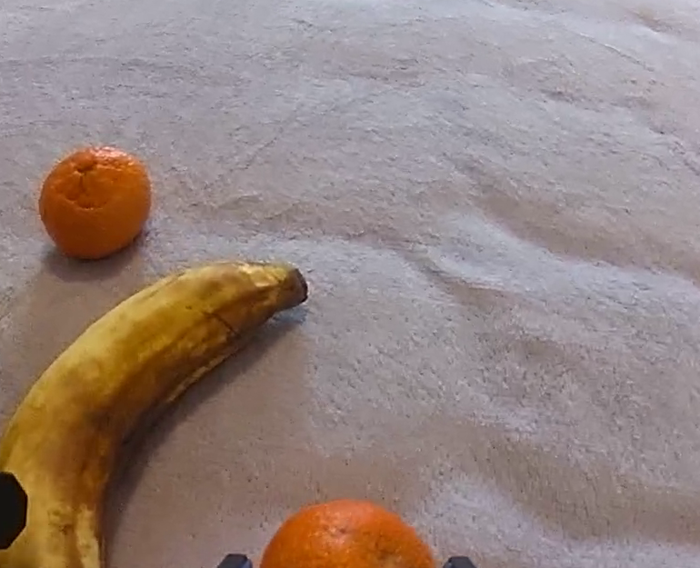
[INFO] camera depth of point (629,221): 0.279 meters
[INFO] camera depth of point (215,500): 0.195 meters
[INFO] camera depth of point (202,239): 0.267 meters
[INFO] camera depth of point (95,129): 0.319 meters
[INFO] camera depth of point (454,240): 0.267 meters
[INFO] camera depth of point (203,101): 0.333 meters
